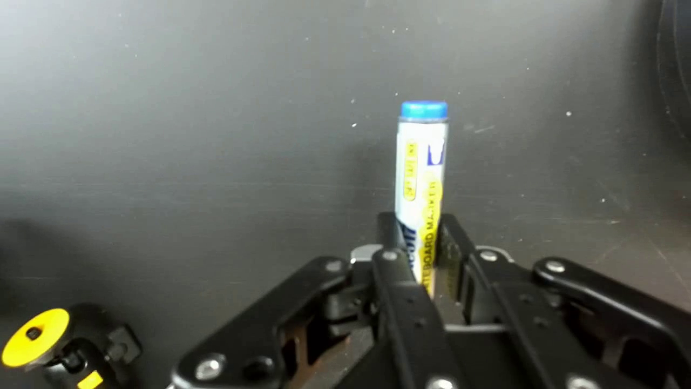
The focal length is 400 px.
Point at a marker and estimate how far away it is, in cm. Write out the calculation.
Pixel: (422, 167)
Opposite edges: (394, 196), (441, 200)
Apparent span = √((441 − 394)² + (200 − 196)²) = 47 px
True span ≈ 1.8 cm
Depth = focal length × true span / apparent span = 400 × 1.8 / 47 = 15.3 cm
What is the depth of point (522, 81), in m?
0.22
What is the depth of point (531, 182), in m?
0.23
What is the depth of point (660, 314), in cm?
9.9
